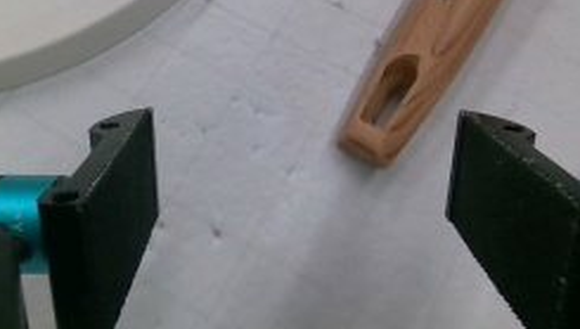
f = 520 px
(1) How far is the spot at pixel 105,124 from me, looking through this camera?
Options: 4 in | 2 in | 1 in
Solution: 4 in
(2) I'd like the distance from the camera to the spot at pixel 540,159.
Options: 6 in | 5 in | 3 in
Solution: 3 in
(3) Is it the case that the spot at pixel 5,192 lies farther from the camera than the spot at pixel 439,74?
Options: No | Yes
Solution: No
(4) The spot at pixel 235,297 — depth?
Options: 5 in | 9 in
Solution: 5 in
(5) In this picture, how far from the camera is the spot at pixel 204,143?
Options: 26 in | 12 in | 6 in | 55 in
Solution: 6 in
